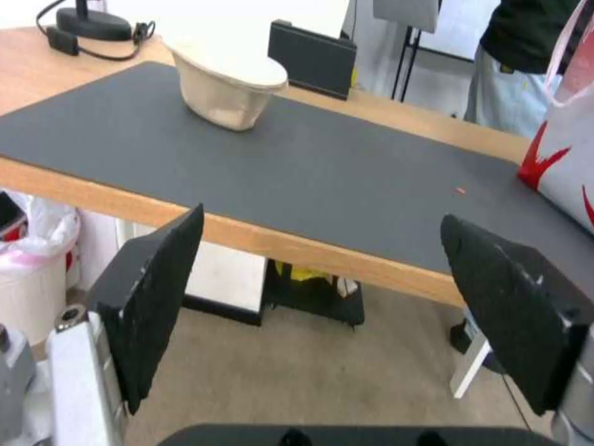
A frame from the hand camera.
1. Tell me the distance from the camera to the surface at (347, 180). Answer in mm.
Around 403 millimeters.
2. Tell me the distance from the camera to the surface at (446, 335). Answer in mm.
Around 1423 millimeters.
3. Tell me the distance from the camera to the surface at (359, 185). Answer in mm.
Around 399 millimeters.
4. Tell me the distance from the camera to the surface at (380, 341). Answer in mm.
Around 1306 millimeters.
5. Tell me the distance from the camera to the surface at (345, 187). Answer in mm.
Around 387 millimeters.
6. Tell me the distance from the camera to the surface at (180, 206). Answer in mm.
Around 291 millimeters.
